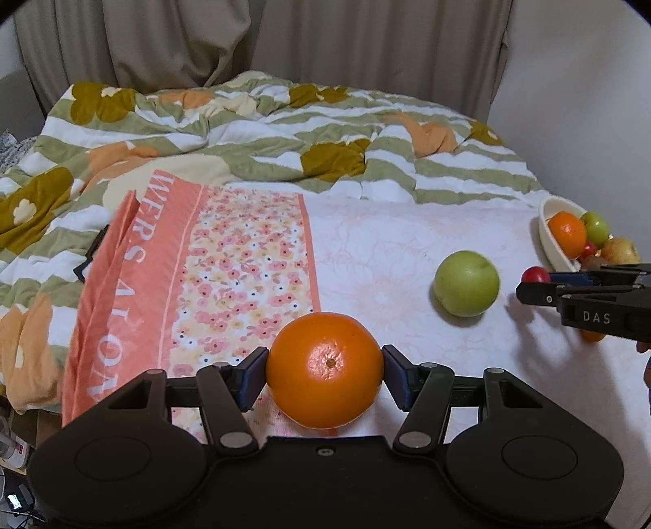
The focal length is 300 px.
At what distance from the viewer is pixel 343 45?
3.229 ft

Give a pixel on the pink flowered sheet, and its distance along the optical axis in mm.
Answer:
[244,261], 241 mm

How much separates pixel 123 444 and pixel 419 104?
1.311 m

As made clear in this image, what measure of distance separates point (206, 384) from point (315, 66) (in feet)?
4.515

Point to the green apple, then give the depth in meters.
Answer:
[466, 284], 0.201 meters

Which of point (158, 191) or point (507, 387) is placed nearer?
point (507, 387)

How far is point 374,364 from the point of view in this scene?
0.434 feet

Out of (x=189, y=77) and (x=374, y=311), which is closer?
(x=374, y=311)

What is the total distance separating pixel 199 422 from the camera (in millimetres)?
164

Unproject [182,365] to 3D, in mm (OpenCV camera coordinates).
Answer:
(-97, 55, 184)

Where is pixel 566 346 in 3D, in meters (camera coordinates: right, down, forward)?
(0.233, 0.060, 0.222)

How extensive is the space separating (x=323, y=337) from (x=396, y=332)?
0.332 feet

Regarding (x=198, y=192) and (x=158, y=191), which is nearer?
(x=158, y=191)

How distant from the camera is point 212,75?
931 mm

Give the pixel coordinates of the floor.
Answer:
(14,477)

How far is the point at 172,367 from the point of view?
0.182 metres

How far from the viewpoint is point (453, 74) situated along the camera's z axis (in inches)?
43.19

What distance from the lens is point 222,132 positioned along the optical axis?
2.278 ft

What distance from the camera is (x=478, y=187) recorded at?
0.702m

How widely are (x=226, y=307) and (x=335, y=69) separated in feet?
4.229
